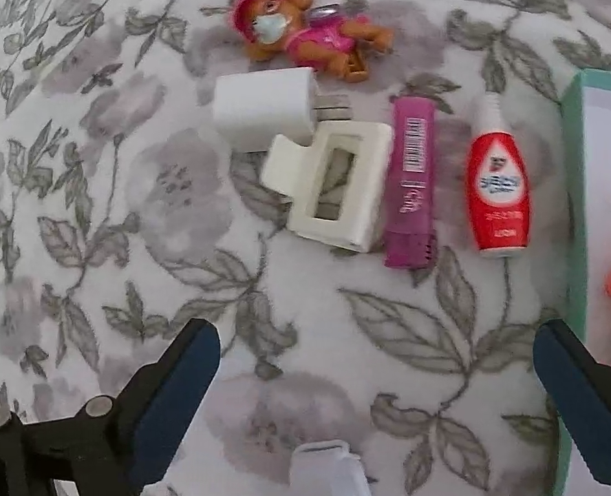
Of the surface at (x=183, y=491) and the surface at (x=137, y=148), is the latter farther from the camera? Answer: yes
Checking: how far is the surface at (x=421, y=378) from my camera right now? [metres] Answer: 0.164 m
What's the camera depth reading for the surface at (x=147, y=335)? [metres] Answer: 0.198 m
Estimate the distance from the camera to the surface at (x=452, y=150). [metres] Answer: 0.175 m
What's the range from the camera to the surface at (x=471, y=424)? [metres] Answer: 0.156 m
what's the real distance the surface at (x=452, y=150) to the surface at (x=392, y=31)
[metres] Answer: 0.066 m
Length of the straight line joining the surface at (x=147, y=335) and the surface at (x=137, y=148)? [metres] Answer: 0.107 m
What depth would a depth sensor at the camera report for the surface at (x=392, y=31)? [metres] Answer: 0.169 m
